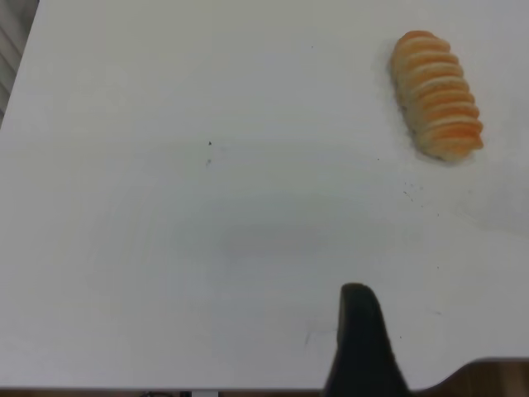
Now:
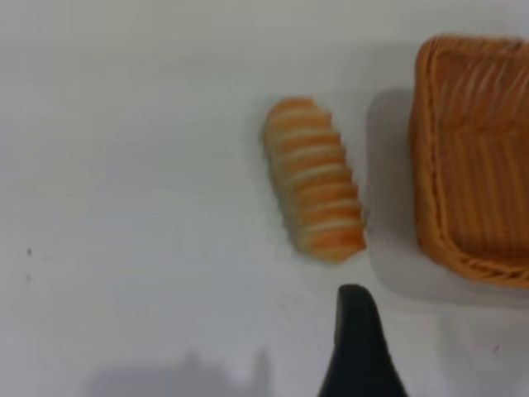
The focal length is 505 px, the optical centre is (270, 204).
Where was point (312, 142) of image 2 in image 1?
[433, 60]
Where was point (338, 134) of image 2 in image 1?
[457, 57]
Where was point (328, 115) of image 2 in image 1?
[448, 45]
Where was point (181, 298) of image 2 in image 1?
[326, 178]
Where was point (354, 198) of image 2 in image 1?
[471, 102]
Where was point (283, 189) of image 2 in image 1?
[408, 101]
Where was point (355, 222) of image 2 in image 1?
[472, 120]
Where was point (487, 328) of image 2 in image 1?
out of view
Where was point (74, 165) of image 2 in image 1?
[245, 89]
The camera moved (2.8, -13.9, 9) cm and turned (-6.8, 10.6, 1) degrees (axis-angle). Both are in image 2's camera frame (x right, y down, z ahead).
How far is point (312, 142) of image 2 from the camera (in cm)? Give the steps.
Same point in image 1: (433, 60)
Lens distortion: small
With the camera's turn undone = (433, 60) rotated by (6.8, -10.6, -1) degrees = (336, -2)
Disparity in y = -2 - 142 = -144 px
Pixels from centre = -2 - 204 = -206 px
Depth = (focal length * move down - pixels from centre * move ahead) / disparity = (505 * (-13.9) - (-206) * 9) / (-144) = (-7019.5 - (-1854)) / (-144) = -5165.5 / (-144) = 35.9 cm
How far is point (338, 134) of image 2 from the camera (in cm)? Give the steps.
Same point in image 1: (457, 57)
Lens distortion: small
With the camera's turn undone = (457, 57) rotated by (6.8, -10.6, -1) degrees = (359, -4)
Disparity in y = -4 - 134 = -138 px
Pixels from centre = -4 - 204 = -208 px
Depth = (focal length * move down - pixels from centre * move ahead) / disparity = (505 * (-13.9) - (-208) * 9) / (-138) = (-7019.5 - (-1872)) / (-138) = -5147.5 / (-138) = 37.3 cm
